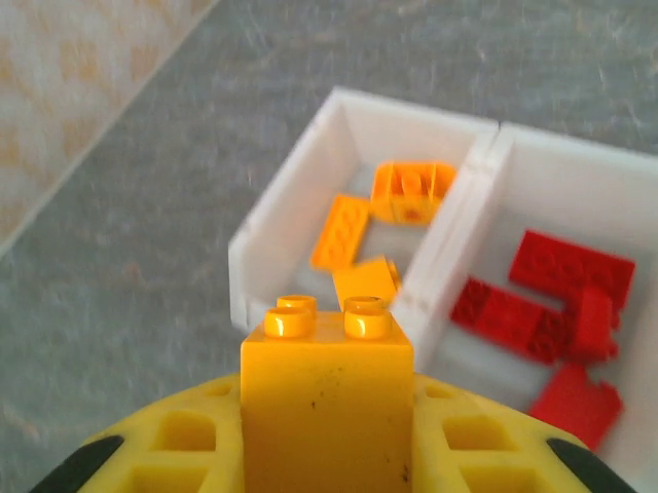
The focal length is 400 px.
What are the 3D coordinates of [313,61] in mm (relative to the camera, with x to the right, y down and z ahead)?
(-22, -198, 434)

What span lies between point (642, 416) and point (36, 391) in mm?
427

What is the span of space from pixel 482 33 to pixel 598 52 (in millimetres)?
103

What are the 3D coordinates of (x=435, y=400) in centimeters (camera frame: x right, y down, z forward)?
(1.9, 3.0, 7.6)

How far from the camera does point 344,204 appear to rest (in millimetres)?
318

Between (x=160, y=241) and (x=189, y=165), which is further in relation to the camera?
(x=189, y=165)

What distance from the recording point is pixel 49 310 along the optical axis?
0.376 metres

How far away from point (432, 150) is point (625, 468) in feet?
0.669

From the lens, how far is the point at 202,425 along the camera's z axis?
2.71 inches

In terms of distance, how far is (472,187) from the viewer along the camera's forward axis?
8.97 inches

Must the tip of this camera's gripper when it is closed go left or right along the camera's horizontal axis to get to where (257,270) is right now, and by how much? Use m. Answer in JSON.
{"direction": "left", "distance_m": 0.052}

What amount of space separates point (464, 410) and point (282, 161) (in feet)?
1.099

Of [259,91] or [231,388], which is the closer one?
[231,388]

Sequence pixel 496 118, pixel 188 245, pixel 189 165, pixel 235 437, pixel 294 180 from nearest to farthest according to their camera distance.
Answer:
pixel 235 437
pixel 294 180
pixel 496 118
pixel 188 245
pixel 189 165

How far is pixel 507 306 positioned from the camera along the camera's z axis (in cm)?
24.7

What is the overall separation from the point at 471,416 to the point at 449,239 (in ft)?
0.512

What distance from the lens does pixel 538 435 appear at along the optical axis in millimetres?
64

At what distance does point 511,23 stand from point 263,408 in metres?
0.436

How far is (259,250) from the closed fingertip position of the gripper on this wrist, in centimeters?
18.3

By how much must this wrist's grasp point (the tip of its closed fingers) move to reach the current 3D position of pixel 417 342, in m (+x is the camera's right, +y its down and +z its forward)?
(0.042, 0.014, 0.105)

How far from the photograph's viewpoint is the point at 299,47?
17.74 inches

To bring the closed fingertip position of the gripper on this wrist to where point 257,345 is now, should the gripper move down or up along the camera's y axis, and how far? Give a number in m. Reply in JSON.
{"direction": "up", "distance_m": 0.017}

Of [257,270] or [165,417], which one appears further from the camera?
[257,270]

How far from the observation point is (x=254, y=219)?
26.1 cm

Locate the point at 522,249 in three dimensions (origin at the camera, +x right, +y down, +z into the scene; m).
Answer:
(0.122, 0.004, 0.258)

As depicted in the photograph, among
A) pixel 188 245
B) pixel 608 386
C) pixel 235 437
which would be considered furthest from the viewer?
pixel 188 245

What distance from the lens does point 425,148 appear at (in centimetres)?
28.2
